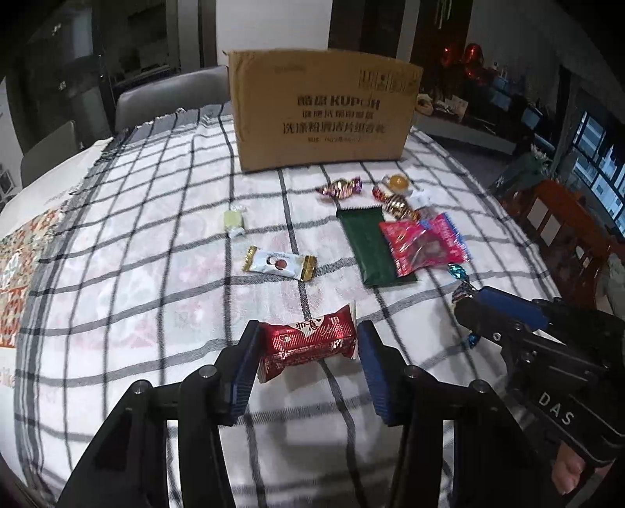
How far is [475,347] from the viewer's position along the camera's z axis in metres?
0.164

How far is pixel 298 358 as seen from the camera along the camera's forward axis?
11.5 centimetres

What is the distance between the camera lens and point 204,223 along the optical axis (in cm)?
22.8

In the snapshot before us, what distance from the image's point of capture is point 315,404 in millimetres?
139

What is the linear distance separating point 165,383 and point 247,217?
0.173 metres

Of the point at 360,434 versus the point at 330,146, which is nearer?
the point at 360,434

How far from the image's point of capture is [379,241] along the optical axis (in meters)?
0.209

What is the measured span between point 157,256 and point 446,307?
0.898 ft

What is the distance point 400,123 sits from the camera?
27.0 centimetres

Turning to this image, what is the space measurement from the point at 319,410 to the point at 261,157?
266 millimetres

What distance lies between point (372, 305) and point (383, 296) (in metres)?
0.013

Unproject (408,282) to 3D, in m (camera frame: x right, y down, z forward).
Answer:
(0.087, 0.015, 0.201)

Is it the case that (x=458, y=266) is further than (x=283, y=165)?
No

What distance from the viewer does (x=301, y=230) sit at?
22.8cm

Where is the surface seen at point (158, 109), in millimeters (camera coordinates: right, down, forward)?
(-420, -435, 463)

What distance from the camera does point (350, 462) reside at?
0.115 meters

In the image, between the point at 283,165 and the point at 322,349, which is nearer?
the point at 322,349
